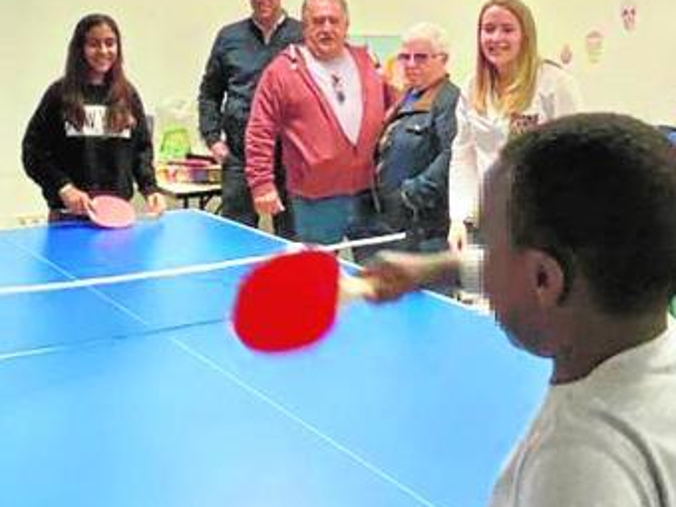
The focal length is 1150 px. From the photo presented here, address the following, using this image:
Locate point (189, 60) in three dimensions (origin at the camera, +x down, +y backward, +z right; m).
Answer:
(-1.01, -6.17, -0.77)

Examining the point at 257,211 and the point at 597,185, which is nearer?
the point at 597,185

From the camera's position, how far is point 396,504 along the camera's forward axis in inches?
65.6

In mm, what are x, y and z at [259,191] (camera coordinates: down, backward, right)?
(-227, -4289, -287)

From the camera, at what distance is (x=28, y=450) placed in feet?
6.29

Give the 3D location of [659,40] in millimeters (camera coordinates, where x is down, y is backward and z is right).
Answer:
(-1560, -8271, 2346)

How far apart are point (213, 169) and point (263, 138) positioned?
1517 mm

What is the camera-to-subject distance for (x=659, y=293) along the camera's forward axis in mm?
860

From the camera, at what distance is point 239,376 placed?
2288 millimetres

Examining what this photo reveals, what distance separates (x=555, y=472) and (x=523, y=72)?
113 inches

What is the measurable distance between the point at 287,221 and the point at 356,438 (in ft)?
8.35

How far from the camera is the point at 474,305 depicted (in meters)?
3.14

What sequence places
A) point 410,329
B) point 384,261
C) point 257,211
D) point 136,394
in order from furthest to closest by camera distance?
point 257,211, point 410,329, point 136,394, point 384,261

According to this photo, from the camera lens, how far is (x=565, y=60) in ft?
25.3

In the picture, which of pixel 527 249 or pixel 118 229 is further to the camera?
pixel 118 229

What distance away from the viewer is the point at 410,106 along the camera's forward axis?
13.2ft

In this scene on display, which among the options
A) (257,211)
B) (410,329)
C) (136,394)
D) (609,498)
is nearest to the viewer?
(609,498)

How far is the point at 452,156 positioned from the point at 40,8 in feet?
9.23

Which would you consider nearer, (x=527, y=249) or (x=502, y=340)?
(x=527, y=249)

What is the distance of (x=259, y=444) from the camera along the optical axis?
1.91 meters

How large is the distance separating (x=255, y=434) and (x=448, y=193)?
78.8 inches

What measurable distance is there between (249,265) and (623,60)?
5462mm

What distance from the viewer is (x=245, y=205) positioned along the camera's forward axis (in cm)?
476
